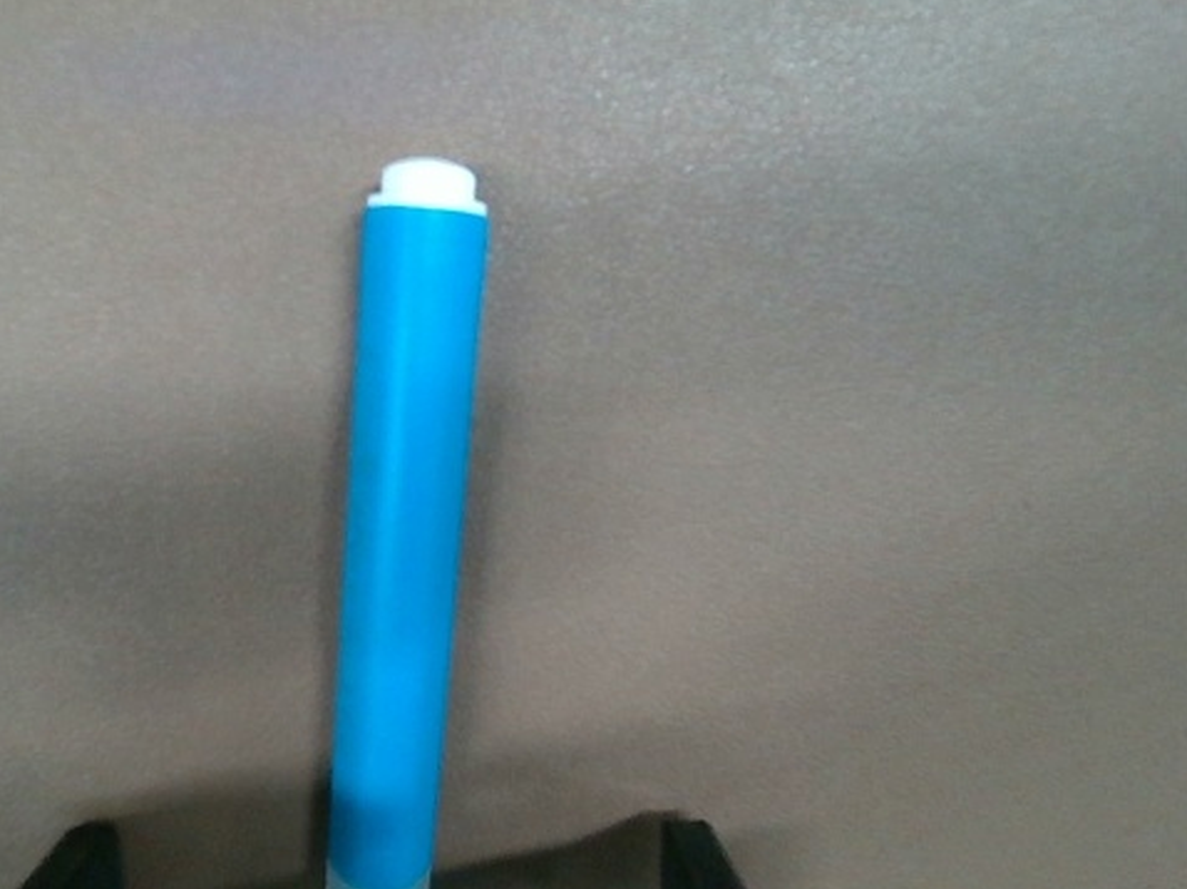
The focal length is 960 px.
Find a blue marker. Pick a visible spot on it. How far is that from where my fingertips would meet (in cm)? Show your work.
Where the fingertips would meet: at (394, 845), depth ≈ 16.4 cm
Blue marker: at (420, 291), depth ≈ 11.5 cm
Forward = object depth - fingertip depth = 11.5 - 16.4 = -4.9 cm
Right of the fingertips ≈ 0.6 cm
Down from the fingertips ≈ -8.4 cm
Distance = √(forward² + right² + down²) = √((-4.9)² + 0.6² + (-8.4)²) = 9.7 cm
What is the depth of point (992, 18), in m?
0.127
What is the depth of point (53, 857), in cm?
13.8
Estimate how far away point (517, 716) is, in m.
0.144
